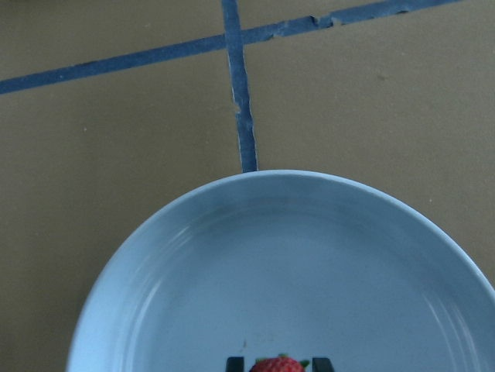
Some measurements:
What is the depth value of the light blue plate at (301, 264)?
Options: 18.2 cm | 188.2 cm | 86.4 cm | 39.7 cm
18.2 cm

